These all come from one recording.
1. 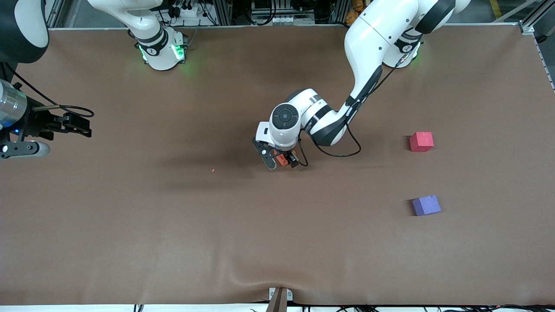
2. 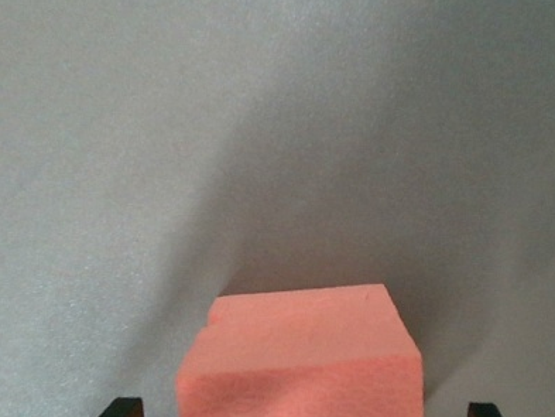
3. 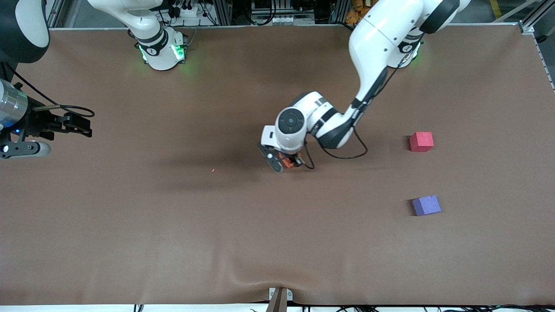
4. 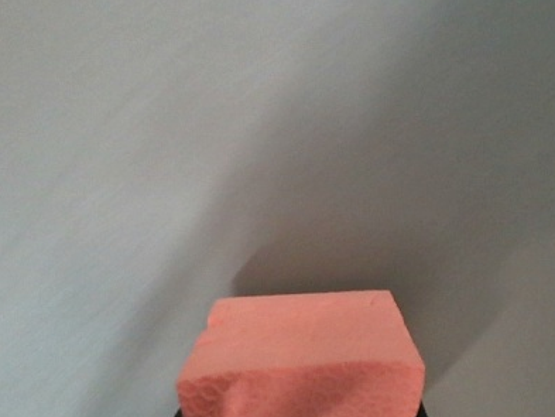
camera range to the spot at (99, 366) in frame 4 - 20.0 cm
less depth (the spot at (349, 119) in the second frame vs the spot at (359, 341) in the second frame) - the spot at (359, 341) in the second frame
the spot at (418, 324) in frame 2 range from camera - 18.7 cm
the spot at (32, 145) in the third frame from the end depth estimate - 18.4 cm
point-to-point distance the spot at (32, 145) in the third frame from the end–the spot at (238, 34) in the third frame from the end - 7.5 cm
